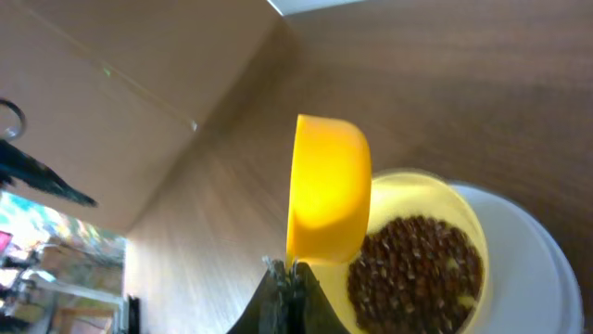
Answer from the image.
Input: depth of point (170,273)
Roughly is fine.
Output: Its depth is about 0.56 m.
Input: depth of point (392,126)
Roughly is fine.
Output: Its depth is about 0.35 m.
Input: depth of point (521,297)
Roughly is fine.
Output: Its depth is about 0.16 m.
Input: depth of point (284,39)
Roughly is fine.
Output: Its depth is about 0.77 m.
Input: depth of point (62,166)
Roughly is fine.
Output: Its depth is about 0.79 m.
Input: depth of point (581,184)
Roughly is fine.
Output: Its depth is about 0.20 m.
